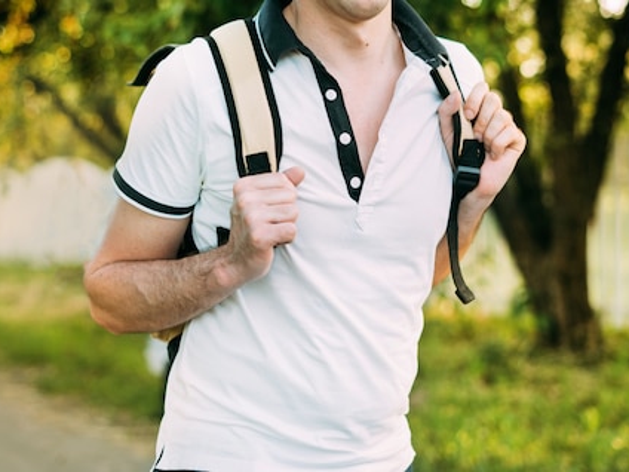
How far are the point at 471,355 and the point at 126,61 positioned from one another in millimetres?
3554

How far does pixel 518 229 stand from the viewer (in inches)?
335

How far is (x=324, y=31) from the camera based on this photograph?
189cm

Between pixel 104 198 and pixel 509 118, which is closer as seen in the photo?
pixel 509 118

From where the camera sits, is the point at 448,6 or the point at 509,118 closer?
the point at 509,118

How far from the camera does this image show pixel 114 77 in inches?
286

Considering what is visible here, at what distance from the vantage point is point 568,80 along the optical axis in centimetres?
812

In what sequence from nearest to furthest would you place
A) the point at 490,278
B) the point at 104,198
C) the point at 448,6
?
1. the point at 448,6
2. the point at 490,278
3. the point at 104,198

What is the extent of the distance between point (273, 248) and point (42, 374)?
711cm

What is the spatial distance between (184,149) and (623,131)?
26.4 ft

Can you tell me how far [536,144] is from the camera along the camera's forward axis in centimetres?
851

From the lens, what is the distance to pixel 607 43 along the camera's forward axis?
874 cm

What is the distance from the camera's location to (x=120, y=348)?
907cm

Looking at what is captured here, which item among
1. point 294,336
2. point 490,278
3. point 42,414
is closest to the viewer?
point 294,336

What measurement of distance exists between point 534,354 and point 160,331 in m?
6.69

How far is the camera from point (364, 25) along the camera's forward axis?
189cm

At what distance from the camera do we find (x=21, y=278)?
53.3 feet

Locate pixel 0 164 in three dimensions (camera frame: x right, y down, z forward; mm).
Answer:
(-2763, -634, 9354)

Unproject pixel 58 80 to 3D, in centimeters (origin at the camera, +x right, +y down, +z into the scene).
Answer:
(-190, -115, 791)

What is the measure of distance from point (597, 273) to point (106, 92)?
188 inches

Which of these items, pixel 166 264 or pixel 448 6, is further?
pixel 448 6

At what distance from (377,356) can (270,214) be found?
33 centimetres

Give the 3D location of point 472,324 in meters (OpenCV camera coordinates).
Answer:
(1.45, 0.81, 9.87)
